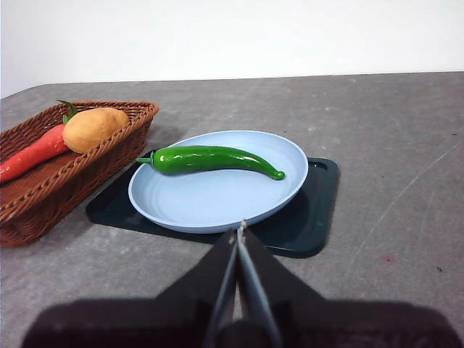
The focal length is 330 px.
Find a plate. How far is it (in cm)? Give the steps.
Location: (201, 202)
Edges: (130, 201), (307, 163)
Size in pixels = sqrt((307 - 130)^2 + (201 - 163)^2) = 181 px
Actual size ≈ 19.0 cm
Distance = focal length * actual size / size in pixels = 330 * 19.0 / 181 = 34.6 cm
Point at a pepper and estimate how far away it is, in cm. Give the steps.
Location: (172, 159)
Edges: (210, 170), (211, 146)
Size in pixels = sqrt((211 - 210)^2 + (170 - 146)^2) = 24 px
Actual size ≈ 3.0 cm
Distance = focal length * actual size / size in pixels = 330 * 3.0 / 24 = 41.2 cm
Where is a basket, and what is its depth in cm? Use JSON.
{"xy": [38, 199], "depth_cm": 30.6}
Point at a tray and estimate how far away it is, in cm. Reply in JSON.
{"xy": [295, 232], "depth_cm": 30.5}
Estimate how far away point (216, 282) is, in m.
0.087
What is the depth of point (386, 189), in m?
0.349
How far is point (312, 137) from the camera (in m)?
0.473
